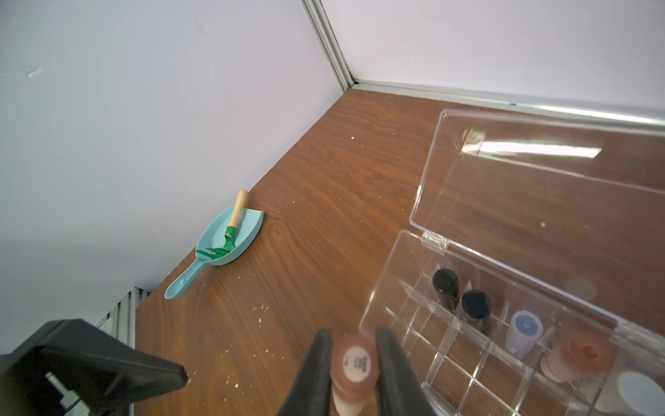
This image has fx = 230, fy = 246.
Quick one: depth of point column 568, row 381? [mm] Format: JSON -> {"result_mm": 186}
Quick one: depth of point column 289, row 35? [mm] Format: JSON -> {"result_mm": 541}
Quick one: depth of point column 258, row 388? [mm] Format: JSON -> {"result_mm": 295}
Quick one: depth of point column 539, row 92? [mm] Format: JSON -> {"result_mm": 347}
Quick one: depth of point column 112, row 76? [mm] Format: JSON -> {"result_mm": 390}
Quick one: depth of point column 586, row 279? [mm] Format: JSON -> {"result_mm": 218}
